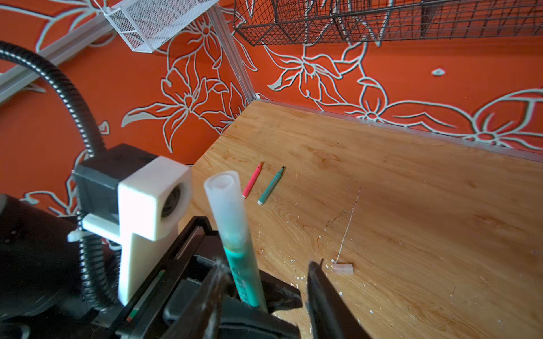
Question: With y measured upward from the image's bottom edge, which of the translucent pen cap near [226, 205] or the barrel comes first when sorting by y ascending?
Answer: the barrel

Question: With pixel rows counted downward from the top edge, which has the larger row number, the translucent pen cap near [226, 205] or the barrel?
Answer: the barrel

